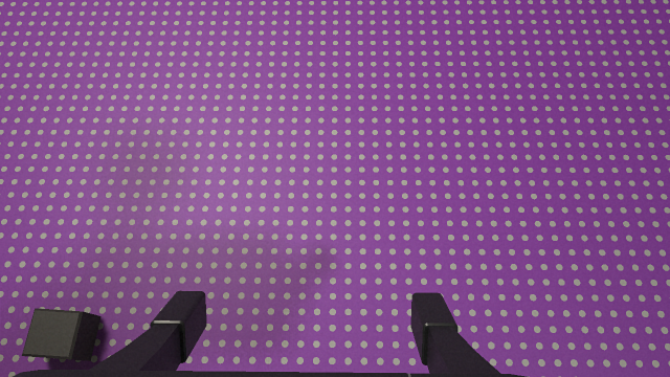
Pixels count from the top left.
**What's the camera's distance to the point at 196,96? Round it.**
0.31 m

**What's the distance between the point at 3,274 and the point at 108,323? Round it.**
0.07 m

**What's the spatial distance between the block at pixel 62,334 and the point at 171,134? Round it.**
0.12 m

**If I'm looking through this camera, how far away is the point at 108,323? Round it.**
0.26 m

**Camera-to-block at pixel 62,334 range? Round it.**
0.24 m

